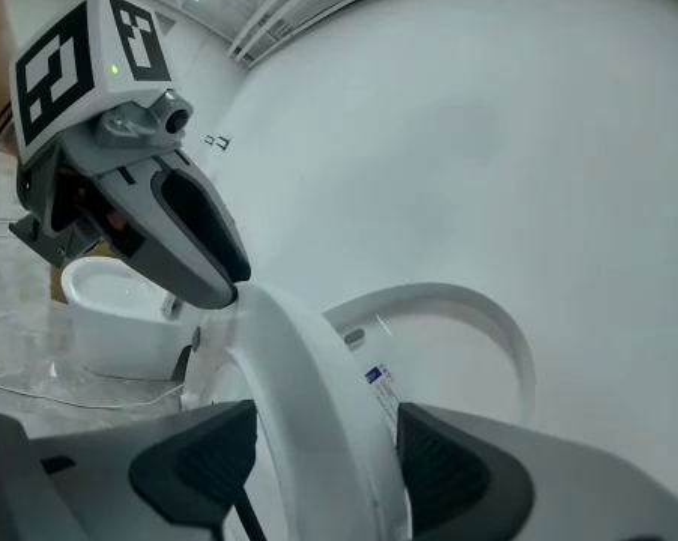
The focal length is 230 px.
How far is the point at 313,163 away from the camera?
2.603 feet

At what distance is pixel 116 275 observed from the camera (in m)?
0.69

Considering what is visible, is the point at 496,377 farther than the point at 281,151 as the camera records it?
No

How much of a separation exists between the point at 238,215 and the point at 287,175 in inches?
16.40

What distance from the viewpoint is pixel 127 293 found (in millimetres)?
650

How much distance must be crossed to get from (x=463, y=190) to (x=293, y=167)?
27.08 inches

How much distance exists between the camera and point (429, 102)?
0.53 metres

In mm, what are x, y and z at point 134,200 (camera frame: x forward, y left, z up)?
(81, 93, 35)

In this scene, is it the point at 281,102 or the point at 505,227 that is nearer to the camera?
the point at 505,227

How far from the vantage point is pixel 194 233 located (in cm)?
15.1

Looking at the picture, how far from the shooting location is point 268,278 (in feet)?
2.44

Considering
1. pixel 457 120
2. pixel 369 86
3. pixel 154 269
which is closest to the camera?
pixel 154 269

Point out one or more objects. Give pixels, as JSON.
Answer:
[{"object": "seat ring", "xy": [320, 427]}]

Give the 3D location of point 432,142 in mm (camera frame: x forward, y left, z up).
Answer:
(489, -220, 305)

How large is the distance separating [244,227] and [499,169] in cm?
99.8

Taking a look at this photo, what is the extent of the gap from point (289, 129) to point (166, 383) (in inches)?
53.47

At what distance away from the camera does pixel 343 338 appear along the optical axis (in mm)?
378

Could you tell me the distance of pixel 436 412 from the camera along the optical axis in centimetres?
7.2
